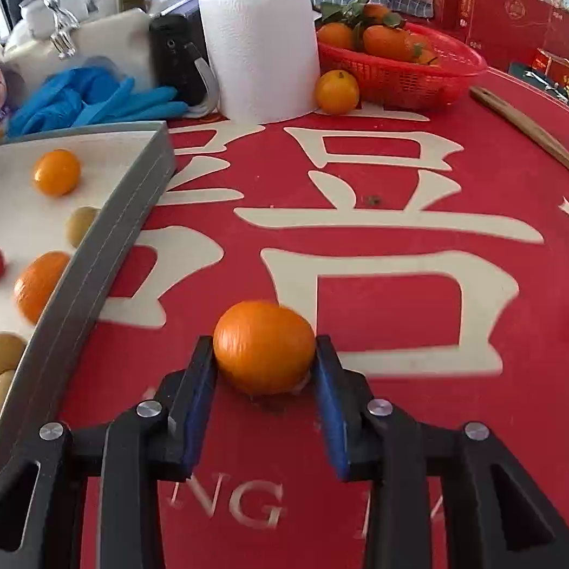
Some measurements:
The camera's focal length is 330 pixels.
- Tearing strips off a print of this image starting at its bottom, which of the white paper roll or the orange at pixel <262, 342> is torn away first?
A) the white paper roll B) the orange
- B
- Compared with the white paper roll, does the orange at pixel <262, 342> have more room between it and the photo's bottom edge?
A) no B) yes
- A
- Would the orange at pixel <262, 342> need a longer hook than the white paper roll to pull it in to the camera?
A) yes B) no
- B
